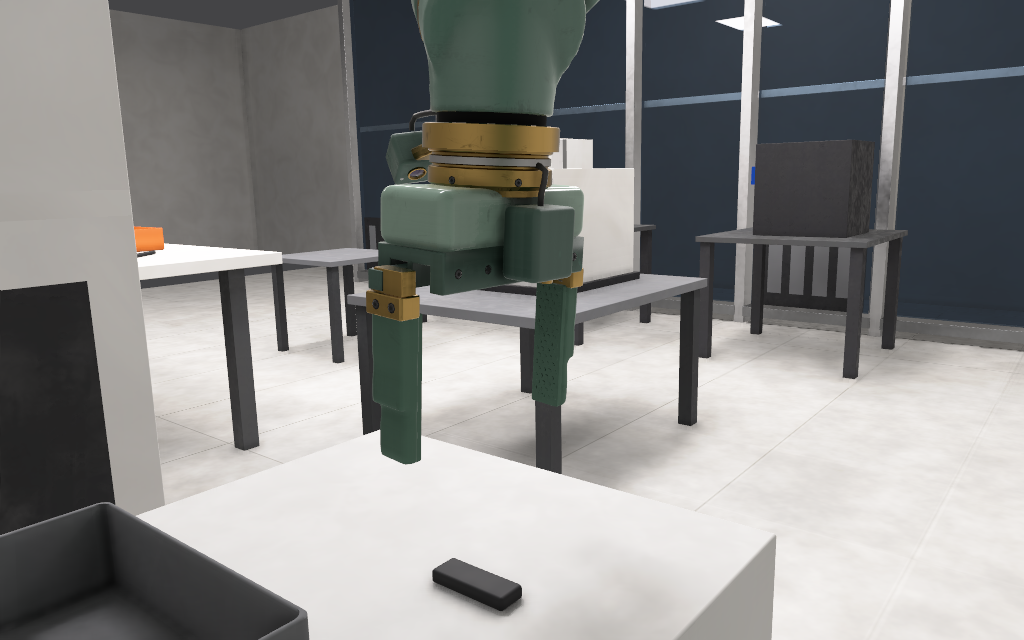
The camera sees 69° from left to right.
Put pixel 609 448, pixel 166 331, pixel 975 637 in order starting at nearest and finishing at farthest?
pixel 975 637 → pixel 609 448 → pixel 166 331

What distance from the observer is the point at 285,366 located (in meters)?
4.323

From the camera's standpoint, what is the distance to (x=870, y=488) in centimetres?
248.6

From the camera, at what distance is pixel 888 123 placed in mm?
4541

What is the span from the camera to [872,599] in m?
1.840

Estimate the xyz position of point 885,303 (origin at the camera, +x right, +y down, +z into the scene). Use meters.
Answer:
(2.199, -0.097, 4.395)

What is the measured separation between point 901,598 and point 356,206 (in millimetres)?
6755

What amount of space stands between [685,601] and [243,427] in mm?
2823

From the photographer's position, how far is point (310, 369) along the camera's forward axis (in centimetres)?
424.1

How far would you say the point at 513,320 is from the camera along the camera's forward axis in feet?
7.631

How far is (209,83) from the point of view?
10757 millimetres

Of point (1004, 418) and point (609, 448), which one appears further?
point (1004, 418)

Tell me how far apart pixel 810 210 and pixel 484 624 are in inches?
158.33

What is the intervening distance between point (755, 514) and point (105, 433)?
76.13 inches

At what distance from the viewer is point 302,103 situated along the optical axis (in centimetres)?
1039.1

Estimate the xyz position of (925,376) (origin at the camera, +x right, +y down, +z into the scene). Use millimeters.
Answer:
(2120, 290, 3828)

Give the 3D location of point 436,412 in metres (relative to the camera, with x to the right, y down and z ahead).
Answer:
(-0.344, 0.422, 3.403)

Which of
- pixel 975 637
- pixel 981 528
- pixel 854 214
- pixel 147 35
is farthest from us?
pixel 147 35

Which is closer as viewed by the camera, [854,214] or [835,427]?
[835,427]

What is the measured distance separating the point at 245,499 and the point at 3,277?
1.652 ft

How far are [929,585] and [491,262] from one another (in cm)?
199.9

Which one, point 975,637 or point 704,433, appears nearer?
point 975,637

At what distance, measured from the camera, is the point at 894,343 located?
4.444 meters
